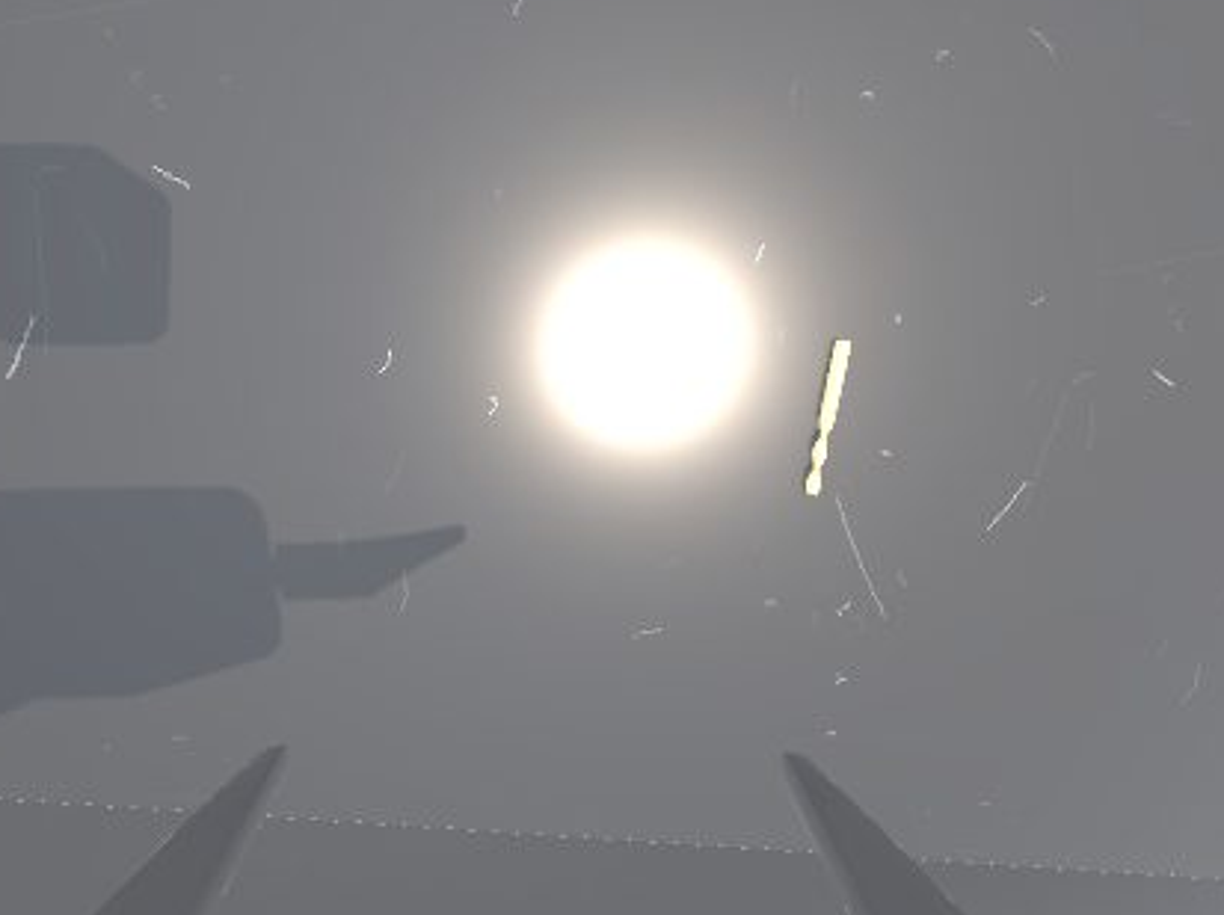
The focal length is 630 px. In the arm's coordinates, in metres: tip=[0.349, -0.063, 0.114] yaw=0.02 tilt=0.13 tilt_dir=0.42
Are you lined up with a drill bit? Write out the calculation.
Drill bit: pixel (828, 413)
Spot straight below the gripper: (492, 512)
Error right in the picture: about 0.129 m
Error up in the picture: about 0.037 m
Picture right, in the arm's axes = (cos(yaw), sin(yaw)) = (cos(0.02), sin(0.02)) = (1.000, 0.020)
Picture up, in the arm's axes = (-sin(yaw), cos(yaw)) = (-0.020, 1.000)
Move = error right * picture right + error up * picture up = 0.129 * (1.000, 0.020) + 0.037 * (-0.020, 1.000) = (0.128, 0.040) m
Target = tip + move = (0.349, -0.063) + (0.128, 0.040) = (0.477, -0.023) m
Length of the move = sqrt(0.128^2 + 0.040^2) = 0.134 m
Lined up (within 0.02 m)? 0.134 >= 0.02, so no
